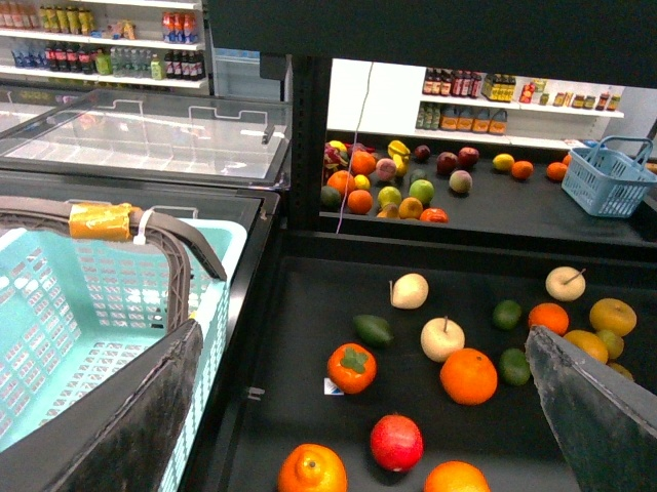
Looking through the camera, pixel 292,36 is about 17.1 inches away.
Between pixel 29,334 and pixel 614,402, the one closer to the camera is pixel 614,402.
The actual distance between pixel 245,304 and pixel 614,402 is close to 26.2 inches.
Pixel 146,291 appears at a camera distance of 22.1 inches.
